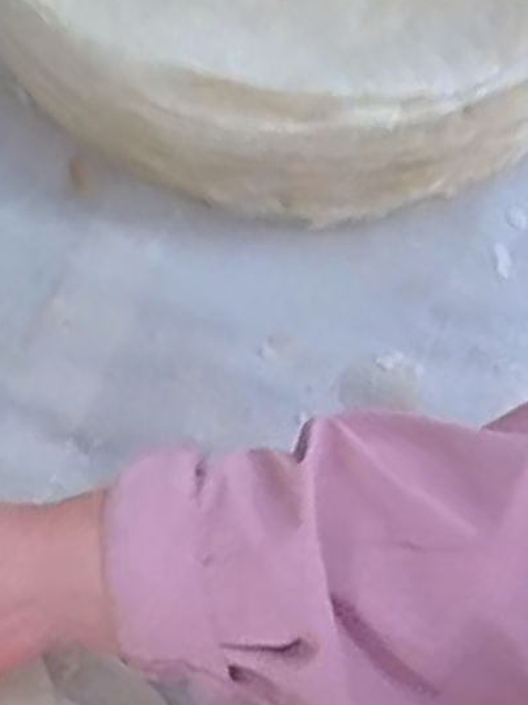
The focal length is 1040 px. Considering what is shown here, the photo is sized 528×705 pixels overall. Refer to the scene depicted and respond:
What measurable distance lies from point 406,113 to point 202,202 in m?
0.119

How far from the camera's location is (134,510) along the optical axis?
36.6cm

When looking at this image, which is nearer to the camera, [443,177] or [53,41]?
[53,41]

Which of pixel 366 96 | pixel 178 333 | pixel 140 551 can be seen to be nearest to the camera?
pixel 140 551

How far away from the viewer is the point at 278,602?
341 mm

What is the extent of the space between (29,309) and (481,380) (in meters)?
0.227

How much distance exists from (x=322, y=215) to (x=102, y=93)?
0.132m

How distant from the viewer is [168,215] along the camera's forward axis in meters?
0.538

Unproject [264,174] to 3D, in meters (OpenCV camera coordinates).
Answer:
(0.000, -0.088, 0.514)

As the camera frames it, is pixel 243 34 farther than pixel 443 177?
No

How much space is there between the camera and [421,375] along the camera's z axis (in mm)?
521

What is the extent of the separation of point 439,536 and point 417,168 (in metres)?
0.252

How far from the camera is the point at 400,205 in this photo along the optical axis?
0.550 meters

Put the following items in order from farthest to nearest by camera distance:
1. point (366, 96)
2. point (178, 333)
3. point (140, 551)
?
point (178, 333), point (366, 96), point (140, 551)

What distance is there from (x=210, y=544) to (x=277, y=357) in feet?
0.578

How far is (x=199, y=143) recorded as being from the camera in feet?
1.637

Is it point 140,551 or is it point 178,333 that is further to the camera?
point 178,333

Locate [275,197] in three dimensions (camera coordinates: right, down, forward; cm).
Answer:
(0.6, -8.0, 53.0)

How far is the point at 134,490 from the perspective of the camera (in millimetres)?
374

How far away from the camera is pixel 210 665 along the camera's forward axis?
359 millimetres

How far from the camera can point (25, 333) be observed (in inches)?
20.17

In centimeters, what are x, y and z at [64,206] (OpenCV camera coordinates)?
(-10.5, -7.7, 54.0)

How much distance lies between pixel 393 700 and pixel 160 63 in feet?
0.918
